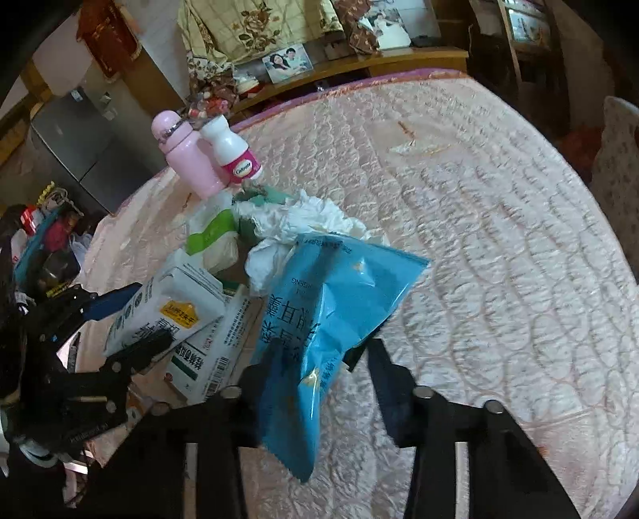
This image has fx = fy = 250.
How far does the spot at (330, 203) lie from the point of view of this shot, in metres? approx. 0.182 m
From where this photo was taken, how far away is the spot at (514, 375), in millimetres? approx. 104 mm
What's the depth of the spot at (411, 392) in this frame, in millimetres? approx. 77 mm
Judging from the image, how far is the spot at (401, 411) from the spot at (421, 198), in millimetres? approx. 183 mm
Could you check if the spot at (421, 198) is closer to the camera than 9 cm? nope
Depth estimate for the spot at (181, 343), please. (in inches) approx. 6.9 in
